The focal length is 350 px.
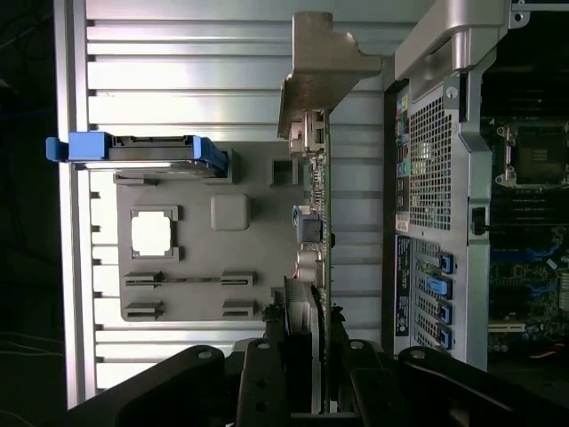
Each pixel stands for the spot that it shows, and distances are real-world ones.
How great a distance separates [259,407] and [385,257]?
1.150 feet

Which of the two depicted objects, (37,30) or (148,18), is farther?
(37,30)

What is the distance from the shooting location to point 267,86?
40.8 centimetres

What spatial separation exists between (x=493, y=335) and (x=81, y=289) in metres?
0.496

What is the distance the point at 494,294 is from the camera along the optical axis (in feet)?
1.331

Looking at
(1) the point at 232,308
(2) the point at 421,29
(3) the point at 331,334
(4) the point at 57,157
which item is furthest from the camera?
(1) the point at 232,308

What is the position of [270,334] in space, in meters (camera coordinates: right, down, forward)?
(-0.004, 0.040, 0.119)

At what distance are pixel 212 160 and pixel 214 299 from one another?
0.637 feet

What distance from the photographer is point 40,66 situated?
1287 mm

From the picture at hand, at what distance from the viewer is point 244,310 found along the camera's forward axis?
1.285ft

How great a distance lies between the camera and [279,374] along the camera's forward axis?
90 mm

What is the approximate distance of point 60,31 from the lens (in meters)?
0.407

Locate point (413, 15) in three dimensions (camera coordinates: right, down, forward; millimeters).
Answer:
(150, -234, 400)

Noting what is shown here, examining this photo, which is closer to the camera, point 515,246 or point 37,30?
point 515,246

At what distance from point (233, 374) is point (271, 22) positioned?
1.336 ft

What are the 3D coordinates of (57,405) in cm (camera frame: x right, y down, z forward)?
(-89.6, 74.2, 137.1)

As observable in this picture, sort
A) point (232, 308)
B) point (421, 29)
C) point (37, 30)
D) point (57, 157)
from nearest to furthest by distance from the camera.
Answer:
point (57, 157) → point (421, 29) → point (232, 308) → point (37, 30)

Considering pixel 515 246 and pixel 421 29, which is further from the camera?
pixel 515 246

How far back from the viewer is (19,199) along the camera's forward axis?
131.5cm

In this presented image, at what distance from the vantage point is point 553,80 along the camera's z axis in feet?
1.284

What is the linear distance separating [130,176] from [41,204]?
1.212 m

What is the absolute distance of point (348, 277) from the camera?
420 mm

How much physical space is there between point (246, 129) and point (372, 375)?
0.359m
